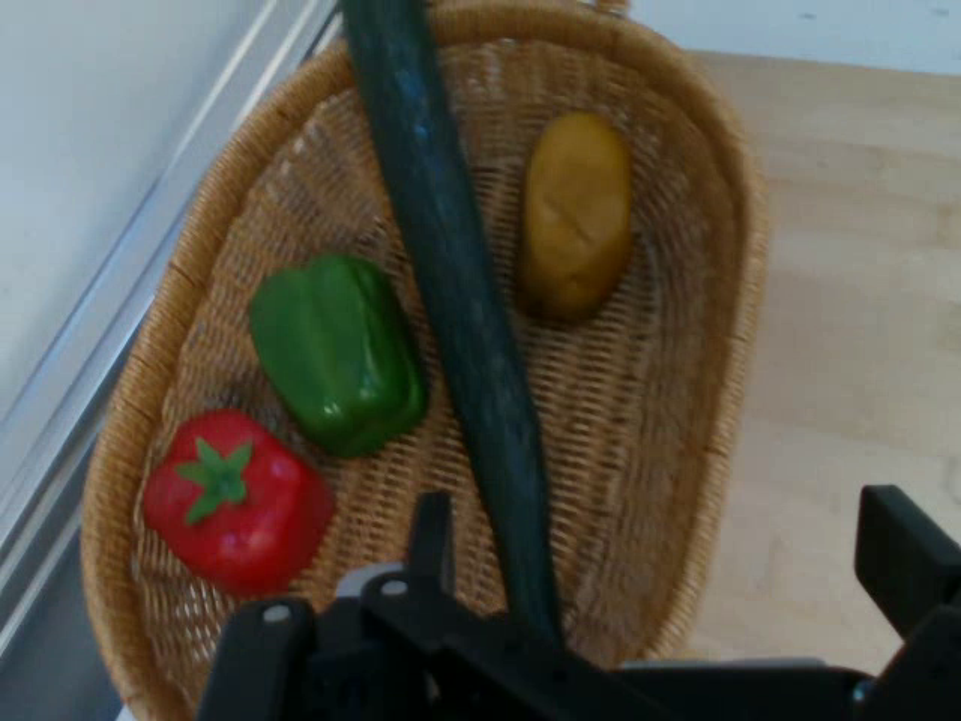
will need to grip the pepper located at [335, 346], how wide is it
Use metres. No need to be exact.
Somewhere near 0.06m.

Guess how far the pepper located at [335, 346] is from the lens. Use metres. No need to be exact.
That's 0.40m.

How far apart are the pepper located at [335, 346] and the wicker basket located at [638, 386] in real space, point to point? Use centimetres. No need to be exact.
It comes to 14cm.

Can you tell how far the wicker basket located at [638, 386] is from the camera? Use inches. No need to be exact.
It's about 16in away.

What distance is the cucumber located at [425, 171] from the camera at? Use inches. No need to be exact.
Depth: 16in.

